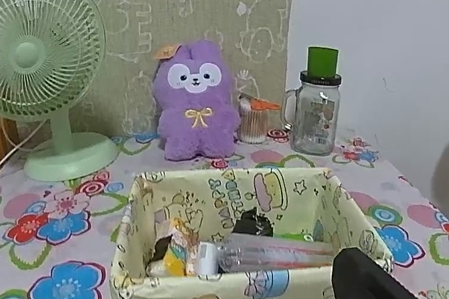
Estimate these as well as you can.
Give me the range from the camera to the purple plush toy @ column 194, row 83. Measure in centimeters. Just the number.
57.9

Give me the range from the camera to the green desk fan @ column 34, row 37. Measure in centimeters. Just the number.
37.9

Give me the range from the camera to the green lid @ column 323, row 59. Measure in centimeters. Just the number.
55.7

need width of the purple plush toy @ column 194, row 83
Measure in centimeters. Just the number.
12.3

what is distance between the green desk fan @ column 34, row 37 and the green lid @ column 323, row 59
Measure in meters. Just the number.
0.434

